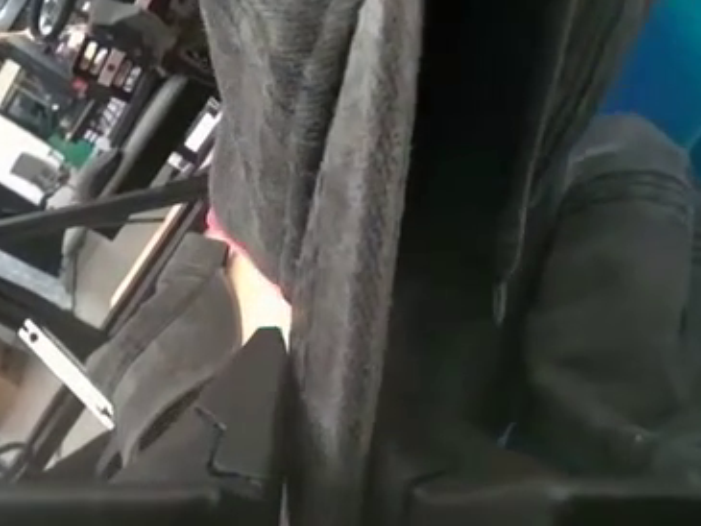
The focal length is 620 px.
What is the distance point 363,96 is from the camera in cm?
7.3

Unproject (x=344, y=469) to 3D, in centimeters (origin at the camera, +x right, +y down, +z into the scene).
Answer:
(-0.1, 2.6, 8.1)

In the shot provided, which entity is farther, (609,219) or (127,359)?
(127,359)

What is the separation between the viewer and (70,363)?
60.7 cm

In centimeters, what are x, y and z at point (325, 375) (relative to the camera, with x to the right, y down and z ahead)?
(-0.4, 1.5, 8.2)

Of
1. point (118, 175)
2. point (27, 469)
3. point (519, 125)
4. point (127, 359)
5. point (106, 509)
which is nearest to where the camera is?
point (106, 509)

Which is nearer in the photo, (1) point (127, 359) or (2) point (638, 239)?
(2) point (638, 239)

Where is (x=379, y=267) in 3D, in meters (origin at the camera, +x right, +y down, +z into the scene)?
(0.003, 0.001, 0.077)

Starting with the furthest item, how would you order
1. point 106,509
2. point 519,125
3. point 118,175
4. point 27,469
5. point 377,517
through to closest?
point 118,175, point 27,469, point 519,125, point 377,517, point 106,509

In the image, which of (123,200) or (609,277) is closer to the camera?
(609,277)

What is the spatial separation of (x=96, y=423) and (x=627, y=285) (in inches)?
24.15

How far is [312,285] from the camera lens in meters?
0.084

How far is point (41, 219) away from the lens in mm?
610

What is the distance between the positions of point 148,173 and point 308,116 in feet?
3.161

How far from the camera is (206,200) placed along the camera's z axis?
0.668 metres

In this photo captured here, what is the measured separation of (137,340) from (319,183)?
463 mm

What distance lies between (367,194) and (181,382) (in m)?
0.401

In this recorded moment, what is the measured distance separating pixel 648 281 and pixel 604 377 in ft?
0.081

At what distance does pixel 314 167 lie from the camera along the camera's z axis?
3.37 inches

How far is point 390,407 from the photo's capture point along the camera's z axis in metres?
0.078

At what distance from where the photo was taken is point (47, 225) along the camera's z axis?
61.4cm

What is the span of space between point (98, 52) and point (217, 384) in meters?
0.445

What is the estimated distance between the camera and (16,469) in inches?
27.60
